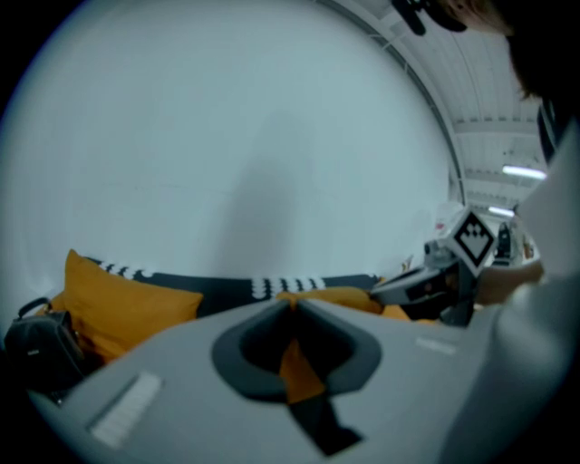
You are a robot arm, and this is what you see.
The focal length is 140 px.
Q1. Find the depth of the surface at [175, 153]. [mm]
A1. I'd say 303mm.

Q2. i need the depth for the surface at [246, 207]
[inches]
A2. 16.7in.

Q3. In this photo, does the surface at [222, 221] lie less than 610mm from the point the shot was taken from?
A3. yes

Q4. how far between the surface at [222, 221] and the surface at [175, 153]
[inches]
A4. Approximately 10.4in.

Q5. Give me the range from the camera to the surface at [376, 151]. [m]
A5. It's about 0.592m away.

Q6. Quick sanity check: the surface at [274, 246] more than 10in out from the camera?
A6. yes

